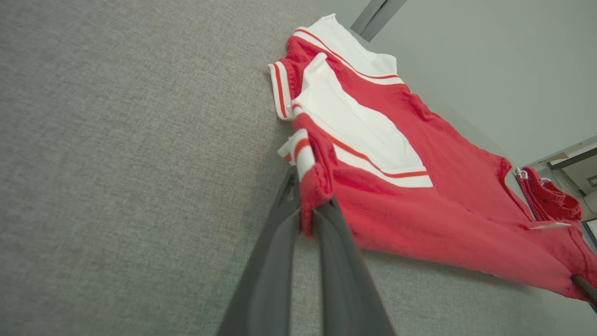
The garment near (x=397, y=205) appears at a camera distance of 177 millimeters.
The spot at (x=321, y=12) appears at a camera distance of 324 millimeters.
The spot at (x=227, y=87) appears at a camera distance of 166 millimeters.
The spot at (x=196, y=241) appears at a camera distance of 119 millimeters.
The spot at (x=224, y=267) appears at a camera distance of 121 millimeters.
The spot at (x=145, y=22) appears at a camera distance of 156 millimeters.
